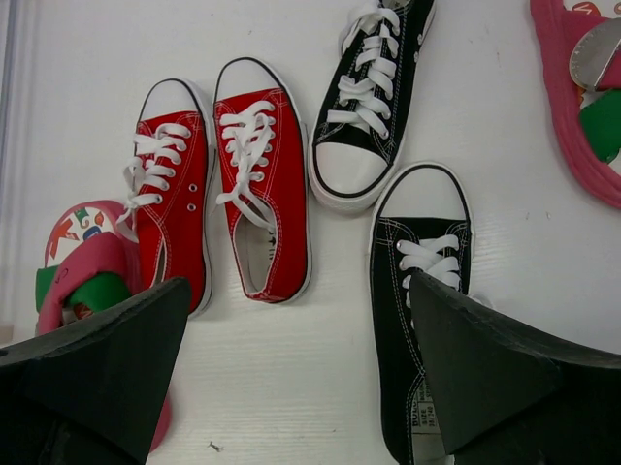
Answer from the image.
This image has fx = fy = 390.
**Question:** Check whether the width of the red sneaker located at <259, 135> is under 0.06 m.
(a) Yes
(b) No
**Answer:** (b) No

**Question:** The red sneaker located at <259, 135> is how far from the camera?
(a) 0.09 m
(b) 0.17 m
(c) 0.68 m
(d) 0.34 m
**Answer:** (d) 0.34 m

**Question:** What distance is the black sneaker located at <365, 108> from the camera at?
(a) 0.34 m
(b) 0.59 m
(c) 1.02 m
(d) 0.19 m
**Answer:** (a) 0.34 m

**Question:** Distance from the black sneaker located at <365, 108> to the red sneaker located at <259, 135>?
(a) 0.10 m
(b) 0.05 m
**Answer:** (a) 0.10 m

